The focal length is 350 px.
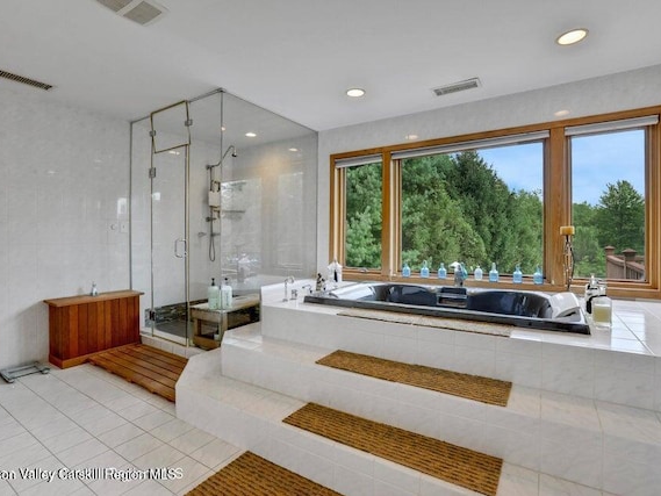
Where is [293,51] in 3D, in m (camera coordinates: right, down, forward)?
(-0.25, -1.35, 2.42)

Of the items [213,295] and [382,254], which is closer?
[213,295]

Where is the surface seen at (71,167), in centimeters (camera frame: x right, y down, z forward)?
(-252, -78, 349)

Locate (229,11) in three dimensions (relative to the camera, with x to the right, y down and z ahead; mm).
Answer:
(-569, -1340, 2004)

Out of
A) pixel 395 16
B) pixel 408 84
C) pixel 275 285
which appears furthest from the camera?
pixel 275 285

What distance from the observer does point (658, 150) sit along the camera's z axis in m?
2.66

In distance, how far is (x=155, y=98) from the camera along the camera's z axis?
3.24m

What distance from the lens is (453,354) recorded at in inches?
80.5

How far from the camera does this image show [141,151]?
12.8 ft

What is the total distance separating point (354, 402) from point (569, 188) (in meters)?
2.59

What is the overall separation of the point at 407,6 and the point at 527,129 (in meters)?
1.75

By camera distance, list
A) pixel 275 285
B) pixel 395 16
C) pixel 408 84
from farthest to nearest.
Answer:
pixel 275 285
pixel 408 84
pixel 395 16

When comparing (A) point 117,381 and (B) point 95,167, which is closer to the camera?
(A) point 117,381

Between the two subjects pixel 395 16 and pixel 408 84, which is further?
pixel 408 84

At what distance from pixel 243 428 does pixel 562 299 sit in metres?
2.29

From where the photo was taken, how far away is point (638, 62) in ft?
8.23

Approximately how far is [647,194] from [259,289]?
3397 millimetres

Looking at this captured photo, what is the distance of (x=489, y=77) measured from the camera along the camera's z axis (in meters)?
2.76

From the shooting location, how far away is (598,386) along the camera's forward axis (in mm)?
1657

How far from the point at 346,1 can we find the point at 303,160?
2.27 metres

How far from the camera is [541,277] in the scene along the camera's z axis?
10.1ft

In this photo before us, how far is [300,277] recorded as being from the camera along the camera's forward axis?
4.08 metres

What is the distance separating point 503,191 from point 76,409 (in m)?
3.92
